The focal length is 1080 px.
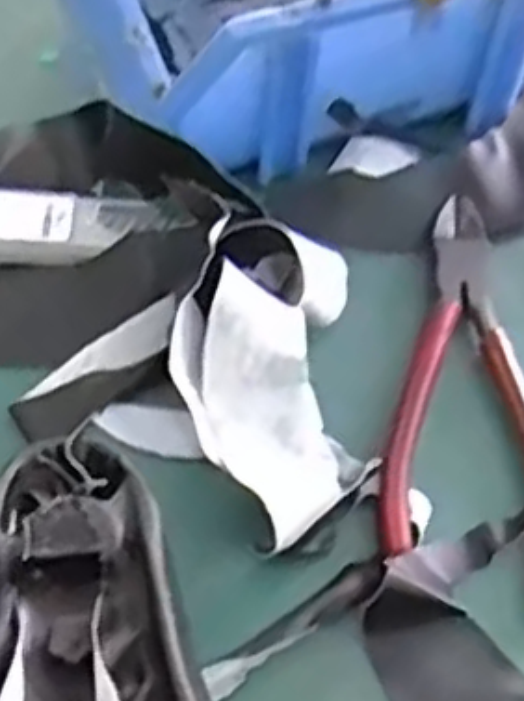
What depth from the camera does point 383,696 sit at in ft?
1.04

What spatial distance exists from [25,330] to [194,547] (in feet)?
0.34

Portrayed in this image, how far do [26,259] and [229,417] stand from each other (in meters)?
0.10

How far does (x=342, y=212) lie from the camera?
0.41m

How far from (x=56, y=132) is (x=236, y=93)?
0.08 meters

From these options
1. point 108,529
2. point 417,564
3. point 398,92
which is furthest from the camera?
point 398,92

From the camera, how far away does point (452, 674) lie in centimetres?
32.1

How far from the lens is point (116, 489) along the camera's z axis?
311mm

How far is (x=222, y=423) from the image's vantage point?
34.3 cm

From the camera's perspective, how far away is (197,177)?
39.1 centimetres

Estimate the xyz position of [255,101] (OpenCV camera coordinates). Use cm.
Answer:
(-0.2, -8.7, 38.8)

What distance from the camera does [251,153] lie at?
41.1cm

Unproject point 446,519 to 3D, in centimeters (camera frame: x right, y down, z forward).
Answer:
(6.0, 5.5, 34.9)

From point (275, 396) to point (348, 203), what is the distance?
0.312ft

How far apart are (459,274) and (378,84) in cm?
7.7

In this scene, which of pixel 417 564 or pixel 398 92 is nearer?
pixel 417 564

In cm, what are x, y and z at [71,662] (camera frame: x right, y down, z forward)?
(-5.1, 8.3, 27.9)

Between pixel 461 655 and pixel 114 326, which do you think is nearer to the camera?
pixel 461 655

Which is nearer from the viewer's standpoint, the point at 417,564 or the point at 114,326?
the point at 417,564

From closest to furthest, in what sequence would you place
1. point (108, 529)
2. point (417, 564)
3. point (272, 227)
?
point (108, 529)
point (417, 564)
point (272, 227)

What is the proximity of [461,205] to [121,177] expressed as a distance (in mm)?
127

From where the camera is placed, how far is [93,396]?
0.36 meters

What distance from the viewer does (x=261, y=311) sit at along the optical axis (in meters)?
0.35
